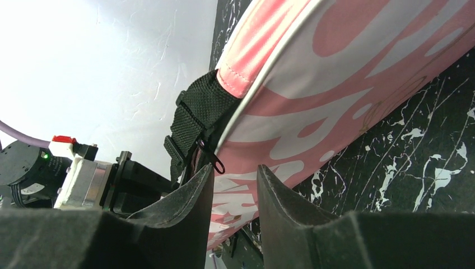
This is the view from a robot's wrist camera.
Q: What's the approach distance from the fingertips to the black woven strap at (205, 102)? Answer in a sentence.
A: Measured along the approach axis, the fingertips are short of the black woven strap at (205, 102) by 0.009 metres.
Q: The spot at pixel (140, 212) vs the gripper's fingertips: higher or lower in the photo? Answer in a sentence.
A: In the photo, the spot at pixel (140, 212) appears lower than the gripper's fingertips.
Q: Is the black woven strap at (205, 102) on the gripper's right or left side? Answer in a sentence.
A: Compared with the jaws, the black woven strap at (205, 102) is off to the left.
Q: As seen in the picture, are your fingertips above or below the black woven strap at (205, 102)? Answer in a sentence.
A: The fingertips appear below the black woven strap at (205, 102) in the picture.
